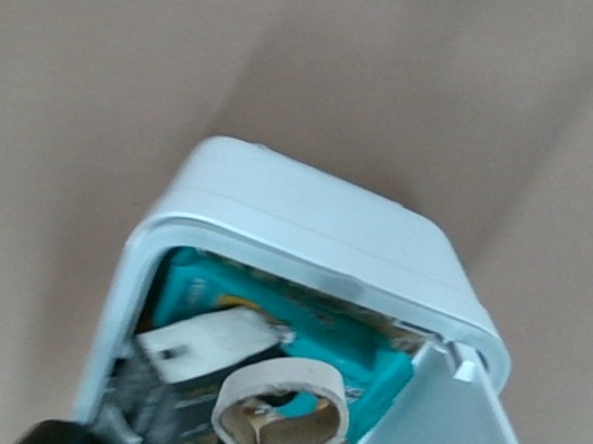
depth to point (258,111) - 30 centimeters
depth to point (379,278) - 22 centimeters
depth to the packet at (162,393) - 20 centimeters
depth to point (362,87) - 29 centimeters
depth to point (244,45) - 29 centimeters
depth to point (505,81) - 29 centimeters
